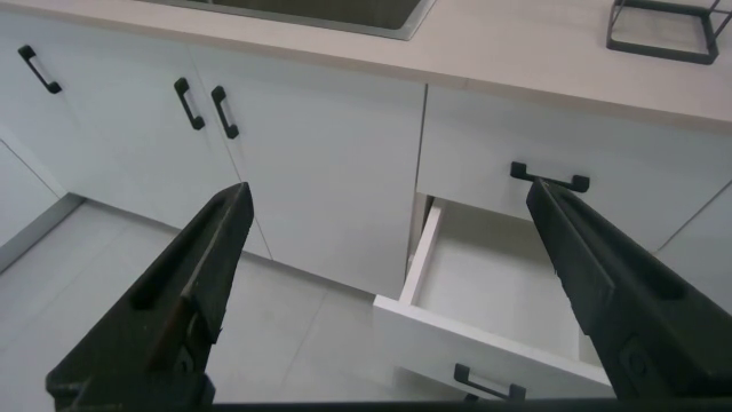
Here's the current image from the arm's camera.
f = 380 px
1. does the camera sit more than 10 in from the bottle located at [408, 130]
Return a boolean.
Not found
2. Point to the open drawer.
[492, 275]
